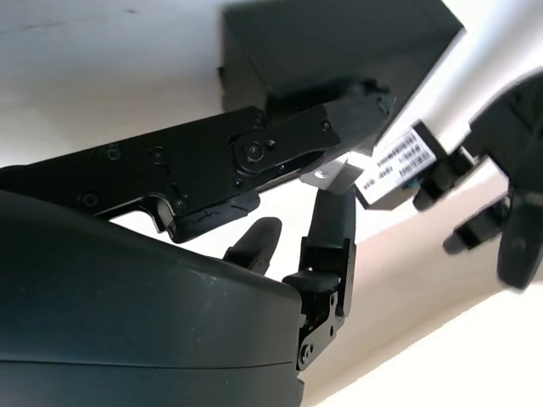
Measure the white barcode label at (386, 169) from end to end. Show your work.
Actual span ~ 7.3 cm
Endpoints: (360, 188), (425, 143)
Span in the image = sqrt((425 - 360)**2 + (188 - 143)**2) = 79 px
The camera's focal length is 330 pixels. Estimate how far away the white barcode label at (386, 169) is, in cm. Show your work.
Distance from the camera = focal length * actual span / span in the image = 330 * 7.3 / 79 = 30.5 cm
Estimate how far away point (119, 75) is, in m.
0.130
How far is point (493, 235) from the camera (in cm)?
28.5
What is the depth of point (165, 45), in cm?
12.8
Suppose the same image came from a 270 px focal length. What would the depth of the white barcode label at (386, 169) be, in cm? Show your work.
Distance from the camera = focal length * actual span / span in the image = 270 * 7.3 / 79 = 24.9 cm
